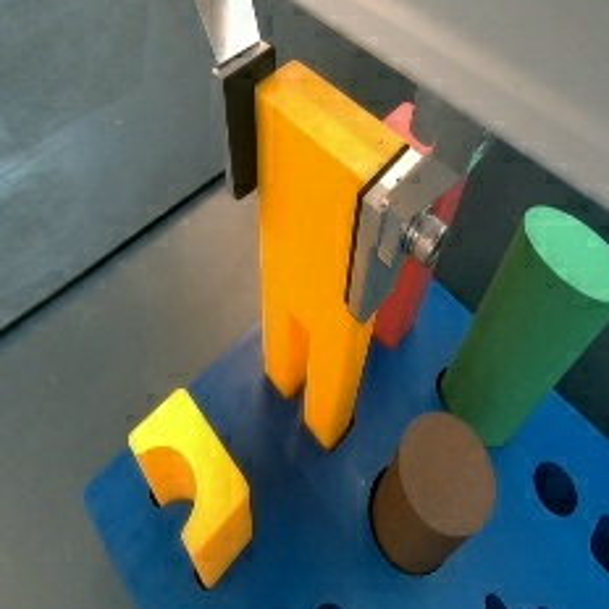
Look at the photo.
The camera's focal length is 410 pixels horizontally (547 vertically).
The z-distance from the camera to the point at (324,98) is 13 cm.
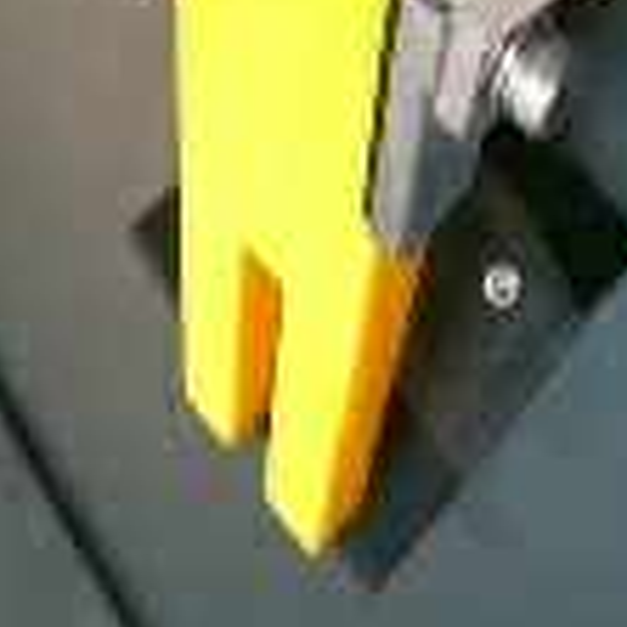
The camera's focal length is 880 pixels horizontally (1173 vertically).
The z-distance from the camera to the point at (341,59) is 13 cm.
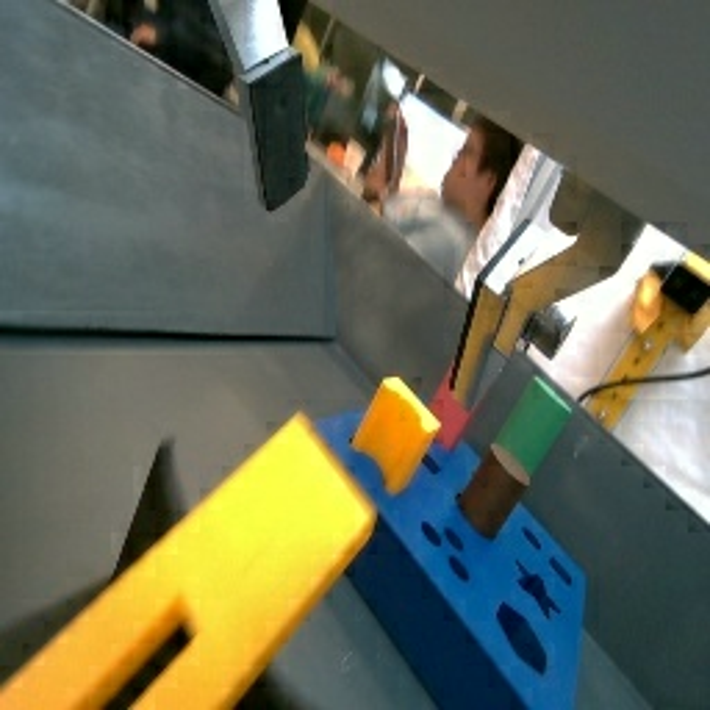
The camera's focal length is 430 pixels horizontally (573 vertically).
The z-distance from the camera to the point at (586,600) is 48 cm.
